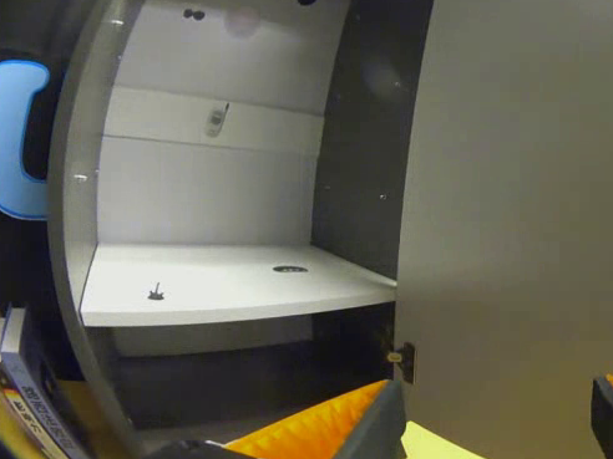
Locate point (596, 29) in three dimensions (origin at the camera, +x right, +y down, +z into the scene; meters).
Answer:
(0.218, -0.193, 0.222)

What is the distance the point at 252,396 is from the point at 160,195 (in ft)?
1.140

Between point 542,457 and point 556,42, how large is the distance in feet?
1.510

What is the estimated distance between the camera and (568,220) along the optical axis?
260 millimetres

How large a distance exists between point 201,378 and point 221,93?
19.13 inches

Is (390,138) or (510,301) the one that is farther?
(390,138)

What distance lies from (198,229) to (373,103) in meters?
0.348

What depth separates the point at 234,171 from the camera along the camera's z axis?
2.094ft

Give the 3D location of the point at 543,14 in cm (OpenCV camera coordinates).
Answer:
(19.6, -23.1, 26.9)

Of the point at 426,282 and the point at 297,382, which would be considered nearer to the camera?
the point at 426,282

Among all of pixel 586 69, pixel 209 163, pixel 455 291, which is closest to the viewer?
pixel 586 69

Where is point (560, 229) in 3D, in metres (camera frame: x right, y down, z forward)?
(0.198, 0.003, 0.268)

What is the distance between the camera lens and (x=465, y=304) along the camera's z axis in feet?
1.203

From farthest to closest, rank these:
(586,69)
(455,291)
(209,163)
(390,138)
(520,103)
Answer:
(209,163) > (390,138) > (455,291) > (520,103) > (586,69)

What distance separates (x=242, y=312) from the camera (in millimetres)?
369

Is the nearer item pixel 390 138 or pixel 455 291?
pixel 455 291

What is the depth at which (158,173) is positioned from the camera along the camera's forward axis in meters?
0.591

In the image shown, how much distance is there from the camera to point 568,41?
9.74 inches

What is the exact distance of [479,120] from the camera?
0.343m

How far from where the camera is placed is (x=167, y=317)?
0.341 meters

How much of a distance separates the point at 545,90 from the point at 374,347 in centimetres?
42.5

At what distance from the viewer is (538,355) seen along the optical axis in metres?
0.291

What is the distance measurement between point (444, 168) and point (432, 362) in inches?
9.73
